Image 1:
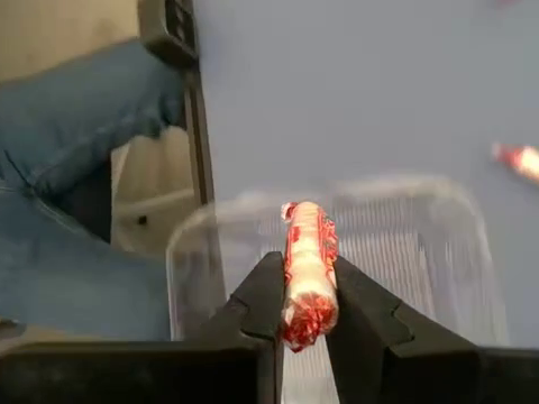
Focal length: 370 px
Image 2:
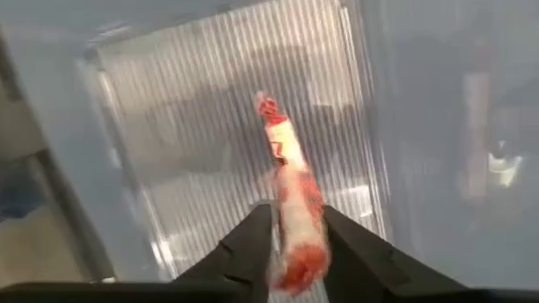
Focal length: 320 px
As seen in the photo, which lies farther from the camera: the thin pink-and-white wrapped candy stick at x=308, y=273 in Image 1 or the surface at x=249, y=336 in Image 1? I'd go with the thin pink-and-white wrapped candy stick at x=308, y=273 in Image 1.
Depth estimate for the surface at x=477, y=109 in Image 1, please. Depth: 243 millimetres.
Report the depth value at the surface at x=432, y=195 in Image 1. It's 247 millimetres away.
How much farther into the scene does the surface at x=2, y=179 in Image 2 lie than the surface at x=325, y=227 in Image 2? Close to 71 millimetres.
